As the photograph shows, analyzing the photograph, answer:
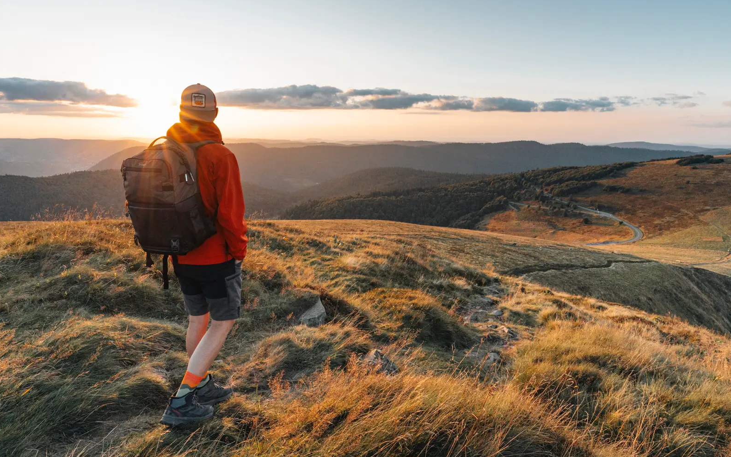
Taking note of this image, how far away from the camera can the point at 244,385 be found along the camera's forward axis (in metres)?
3.87

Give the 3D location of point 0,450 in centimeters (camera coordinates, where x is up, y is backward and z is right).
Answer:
(-155, -241, -255)

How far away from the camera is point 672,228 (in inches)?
2779

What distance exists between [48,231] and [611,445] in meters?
10.0

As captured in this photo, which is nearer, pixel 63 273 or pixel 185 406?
pixel 185 406

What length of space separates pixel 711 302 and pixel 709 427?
3193cm

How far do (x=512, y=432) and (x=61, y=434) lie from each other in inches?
141

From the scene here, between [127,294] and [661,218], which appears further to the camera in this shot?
[661,218]

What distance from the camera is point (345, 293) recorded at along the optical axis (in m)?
7.93

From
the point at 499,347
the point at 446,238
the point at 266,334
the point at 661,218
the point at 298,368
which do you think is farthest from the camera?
the point at 661,218

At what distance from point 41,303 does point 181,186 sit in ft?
13.2

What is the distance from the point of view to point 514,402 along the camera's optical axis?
3247mm

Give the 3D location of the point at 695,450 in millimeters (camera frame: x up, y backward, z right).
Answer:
(-2055, -3234, 3041)

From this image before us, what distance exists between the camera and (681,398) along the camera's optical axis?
4045 mm

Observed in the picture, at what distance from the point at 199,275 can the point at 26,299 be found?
3862 millimetres

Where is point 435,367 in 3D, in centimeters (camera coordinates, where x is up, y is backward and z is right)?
(-199, -503, 101)

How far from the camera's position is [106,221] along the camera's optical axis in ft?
32.2

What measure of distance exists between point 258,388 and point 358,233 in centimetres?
2045

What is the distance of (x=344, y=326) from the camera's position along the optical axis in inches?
235

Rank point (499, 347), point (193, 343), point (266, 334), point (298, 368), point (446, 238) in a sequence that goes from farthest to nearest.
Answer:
point (446, 238), point (499, 347), point (266, 334), point (298, 368), point (193, 343)

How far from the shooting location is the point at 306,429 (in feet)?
9.22

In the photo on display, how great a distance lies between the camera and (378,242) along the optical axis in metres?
17.4

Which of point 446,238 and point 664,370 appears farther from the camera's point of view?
point 446,238
